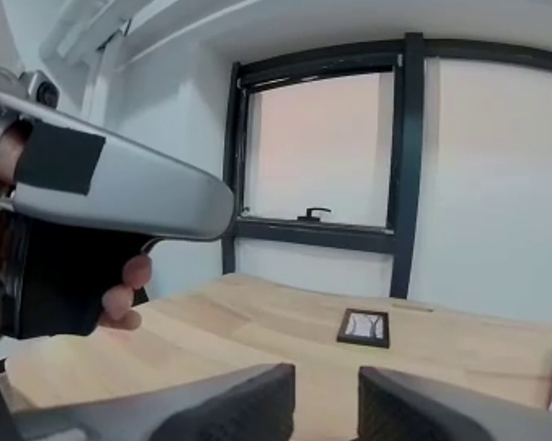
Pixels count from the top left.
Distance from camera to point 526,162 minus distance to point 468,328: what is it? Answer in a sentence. Point 526,162 is more remote from the camera than point 468,328 by 21.6 cm.
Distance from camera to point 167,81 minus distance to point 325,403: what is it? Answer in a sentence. Point 167,81 is more remote from the camera than point 325,403 by 92.1 cm.
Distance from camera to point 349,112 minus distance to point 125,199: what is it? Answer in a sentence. Point 349,112 is more remote from the camera than point 125,199 by 97.7 cm.
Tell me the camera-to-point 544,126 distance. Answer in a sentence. Measured from the camera, point 544,126 is 61.2 cm away.
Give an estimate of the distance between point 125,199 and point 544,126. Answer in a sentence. The direct distance between point 125,199 and point 544,126 works out to 131.8 cm.
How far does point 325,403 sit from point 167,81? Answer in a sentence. Going straight from point 167,81 to point 325,403 covers 151.4 cm.
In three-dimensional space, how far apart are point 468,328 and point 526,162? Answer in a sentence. The actual distance between point 468,328 and point 526,162 is close to 78.3 cm.
